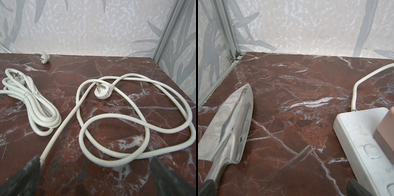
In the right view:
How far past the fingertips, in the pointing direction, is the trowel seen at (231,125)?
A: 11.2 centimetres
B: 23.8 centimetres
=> A
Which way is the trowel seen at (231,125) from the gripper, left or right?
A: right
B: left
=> B
